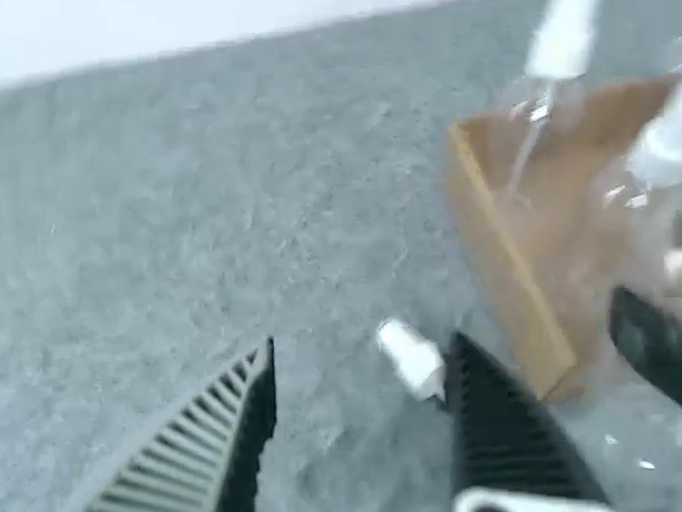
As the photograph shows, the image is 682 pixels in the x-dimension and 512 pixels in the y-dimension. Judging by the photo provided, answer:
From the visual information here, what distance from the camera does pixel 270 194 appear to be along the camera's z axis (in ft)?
1.07

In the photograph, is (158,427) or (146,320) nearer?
(158,427)

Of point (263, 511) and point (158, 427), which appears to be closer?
point (158, 427)

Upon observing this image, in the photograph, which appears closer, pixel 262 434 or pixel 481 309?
pixel 262 434

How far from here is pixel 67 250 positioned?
298mm

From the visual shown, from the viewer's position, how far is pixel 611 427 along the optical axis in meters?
0.26

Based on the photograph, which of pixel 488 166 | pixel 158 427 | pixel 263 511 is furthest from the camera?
pixel 488 166

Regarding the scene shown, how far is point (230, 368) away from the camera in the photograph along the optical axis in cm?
11.2

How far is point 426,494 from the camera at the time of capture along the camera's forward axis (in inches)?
9.61

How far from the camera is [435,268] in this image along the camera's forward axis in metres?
0.30

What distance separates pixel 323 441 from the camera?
0.826 ft

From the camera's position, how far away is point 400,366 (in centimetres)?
26.2

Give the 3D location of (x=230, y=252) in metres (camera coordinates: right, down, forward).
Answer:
(-0.060, -0.002, 0.298)

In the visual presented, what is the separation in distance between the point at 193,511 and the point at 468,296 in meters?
0.23

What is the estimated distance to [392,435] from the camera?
253mm

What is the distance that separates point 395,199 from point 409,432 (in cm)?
13.6

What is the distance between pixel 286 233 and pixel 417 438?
0.13 metres

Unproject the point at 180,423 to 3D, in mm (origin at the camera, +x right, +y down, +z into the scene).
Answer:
(-28, 29, 95)

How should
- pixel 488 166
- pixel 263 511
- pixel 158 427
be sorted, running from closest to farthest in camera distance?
1. pixel 158 427
2. pixel 263 511
3. pixel 488 166

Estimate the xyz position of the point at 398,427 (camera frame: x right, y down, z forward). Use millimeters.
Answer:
(27, 79, 254)

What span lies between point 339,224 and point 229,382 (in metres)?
0.21

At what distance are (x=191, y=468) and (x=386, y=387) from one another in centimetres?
18.8

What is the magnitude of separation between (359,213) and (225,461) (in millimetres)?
241
